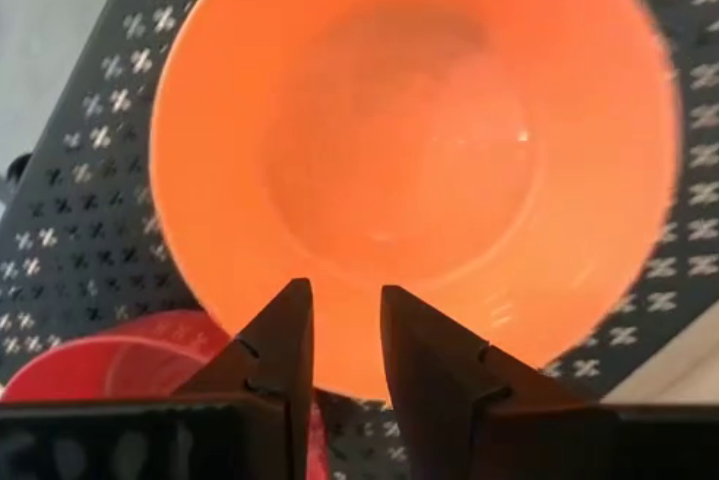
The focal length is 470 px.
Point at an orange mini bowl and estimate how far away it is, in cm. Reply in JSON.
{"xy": [415, 123], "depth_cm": 15.0}
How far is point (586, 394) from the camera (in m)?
0.16
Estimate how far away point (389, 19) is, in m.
0.14
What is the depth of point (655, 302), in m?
0.15
